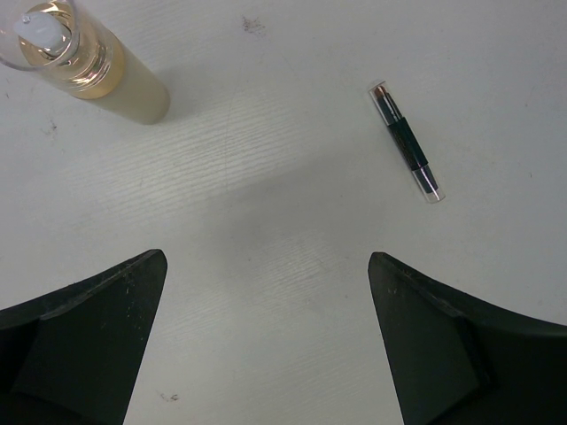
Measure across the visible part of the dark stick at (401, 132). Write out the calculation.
Actual size ≈ 12.4 cm
Endpoints: (376, 85), (438, 201)
Size in pixels = √((438 − 376)² + (201 − 85)²) = 132 px
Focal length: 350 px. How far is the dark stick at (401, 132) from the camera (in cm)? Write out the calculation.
Distance = focal length × actual size / size in pixels = 350 × 12.4 / 132 = 32.9 cm
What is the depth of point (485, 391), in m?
0.07
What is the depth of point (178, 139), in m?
0.31
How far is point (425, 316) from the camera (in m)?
0.09
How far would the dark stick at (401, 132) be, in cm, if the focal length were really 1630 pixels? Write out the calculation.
Distance = focal length × actual size / size in pixels = 1630 × 12.4 / 132 = 153.1 cm
